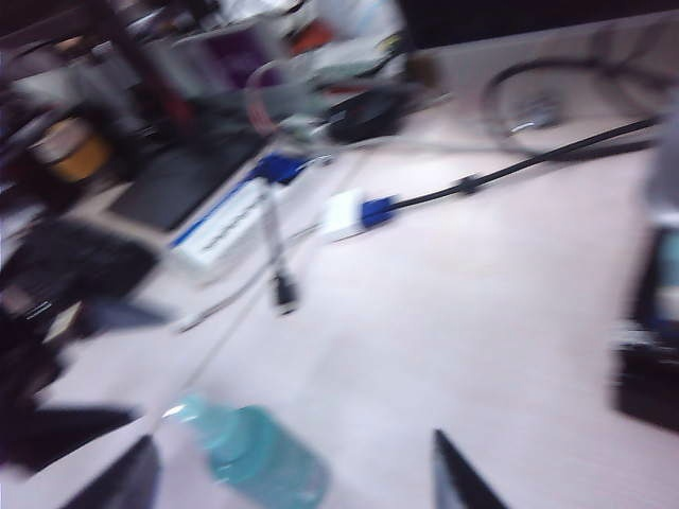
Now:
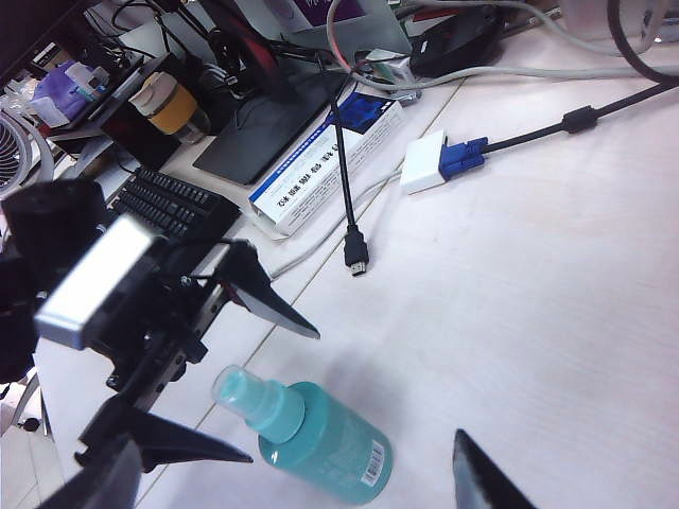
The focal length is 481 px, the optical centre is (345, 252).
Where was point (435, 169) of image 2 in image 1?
[354, 220]
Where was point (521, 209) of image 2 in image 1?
[427, 255]
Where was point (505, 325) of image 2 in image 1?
[419, 352]
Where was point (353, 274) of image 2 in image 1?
[284, 312]
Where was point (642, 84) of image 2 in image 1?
[518, 158]
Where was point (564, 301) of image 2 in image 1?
[466, 330]
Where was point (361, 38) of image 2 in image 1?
[281, 103]
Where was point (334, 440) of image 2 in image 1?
[279, 457]
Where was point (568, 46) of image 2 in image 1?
[458, 124]
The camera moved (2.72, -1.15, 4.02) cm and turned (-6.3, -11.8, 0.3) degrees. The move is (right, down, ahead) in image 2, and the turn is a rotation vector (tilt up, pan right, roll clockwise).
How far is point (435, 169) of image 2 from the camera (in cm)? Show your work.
Same point in image 1: (354, 220)
Lens distortion: small
Without the rotation = (354, 220) rotated by (6.3, 11.8, -0.3) degrees = (456, 164)
Parallax in x = 456 - 435 = 21 px
Pixels from centre = 456 - 345 = 111 px
Depth = (focal length * move right - pixels from centre * move ahead) / parallax = (481 * 2.72 - 111 * 4.02) / 21 = (1308.32 - 446.22) / 21 = 862.1 / 21 = 41.1 cm
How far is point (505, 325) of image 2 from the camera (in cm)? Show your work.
Same point in image 1: (419, 352)
Lens distortion: small
Without the rotation = (419, 352) rotated by (6.3, 11.8, -0.3) degrees = (524, 301)
Parallax in y = 301 - 325 = -24 px
Pixels from centre = 301 - 252 = 49 px
Depth = (focal length * move down - pixels from centre * move ahead) / parallax = (481 * (-1.15) - 49 * 4.02) / (-24) = (-553.15 - 196.98) / (-24) = -750.13 / (-24) = 31.3 cm
